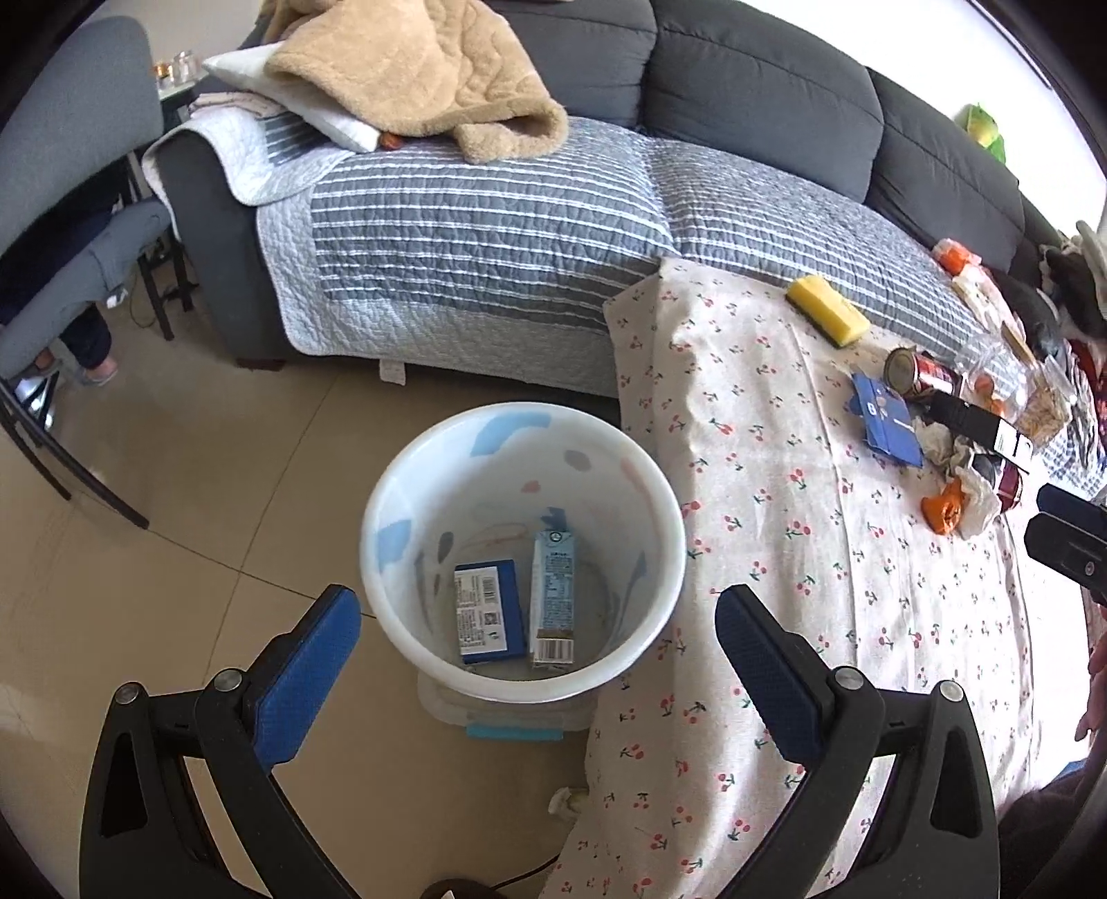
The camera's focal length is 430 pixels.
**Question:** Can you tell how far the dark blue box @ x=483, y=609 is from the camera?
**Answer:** ~34.9 centimeters

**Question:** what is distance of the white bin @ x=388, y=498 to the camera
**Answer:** ~24.0 centimeters

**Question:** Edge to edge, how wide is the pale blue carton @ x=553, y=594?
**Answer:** ~3.4 centimeters

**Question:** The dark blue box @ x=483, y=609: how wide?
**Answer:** ~5.7 centimeters

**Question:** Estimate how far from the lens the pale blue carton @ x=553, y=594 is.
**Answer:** ~33.1 centimeters

